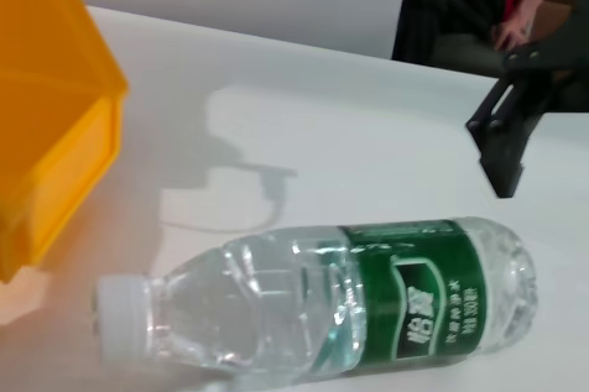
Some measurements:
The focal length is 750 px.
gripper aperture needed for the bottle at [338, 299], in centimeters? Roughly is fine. About 6cm.
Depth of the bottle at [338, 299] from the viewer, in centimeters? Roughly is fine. About 28cm.
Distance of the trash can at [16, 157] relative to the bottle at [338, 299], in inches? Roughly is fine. About 8in.
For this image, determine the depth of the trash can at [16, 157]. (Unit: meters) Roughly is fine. About 0.39m.
